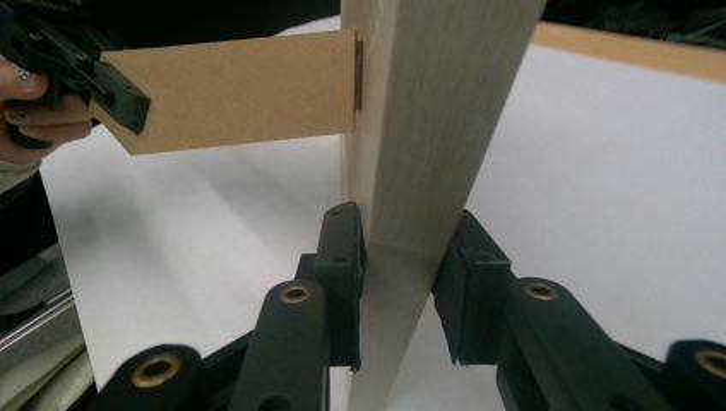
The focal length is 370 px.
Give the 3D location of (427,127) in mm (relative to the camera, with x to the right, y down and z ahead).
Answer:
(11, -14, 64)

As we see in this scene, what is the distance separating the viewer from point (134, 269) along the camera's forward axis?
0.977 ft

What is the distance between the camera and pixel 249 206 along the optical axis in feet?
1.062

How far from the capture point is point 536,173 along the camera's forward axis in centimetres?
28.2

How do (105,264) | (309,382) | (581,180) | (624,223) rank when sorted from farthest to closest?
(105,264)
(581,180)
(624,223)
(309,382)

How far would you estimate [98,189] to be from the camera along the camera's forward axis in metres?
0.384

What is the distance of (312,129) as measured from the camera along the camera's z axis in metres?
0.216

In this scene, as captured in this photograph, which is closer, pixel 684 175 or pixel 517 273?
pixel 517 273

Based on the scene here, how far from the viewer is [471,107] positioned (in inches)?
2.40

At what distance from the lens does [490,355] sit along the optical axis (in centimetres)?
7.9

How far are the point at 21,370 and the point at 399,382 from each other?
0.362m

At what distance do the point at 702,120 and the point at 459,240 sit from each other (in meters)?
0.325

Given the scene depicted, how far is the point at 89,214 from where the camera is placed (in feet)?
1.175

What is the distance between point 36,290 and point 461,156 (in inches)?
64.64

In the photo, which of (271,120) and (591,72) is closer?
(271,120)

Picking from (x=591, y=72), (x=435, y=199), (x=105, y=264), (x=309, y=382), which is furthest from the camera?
(x=591, y=72)

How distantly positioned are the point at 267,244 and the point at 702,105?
366mm

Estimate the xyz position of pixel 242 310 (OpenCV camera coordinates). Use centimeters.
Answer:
(-8.1, 7.1, 25.1)

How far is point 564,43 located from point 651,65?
0.094 metres

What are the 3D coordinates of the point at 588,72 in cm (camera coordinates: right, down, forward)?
(22.1, -13.0, 35.9)

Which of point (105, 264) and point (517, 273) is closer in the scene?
point (517, 273)

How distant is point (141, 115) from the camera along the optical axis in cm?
20.9
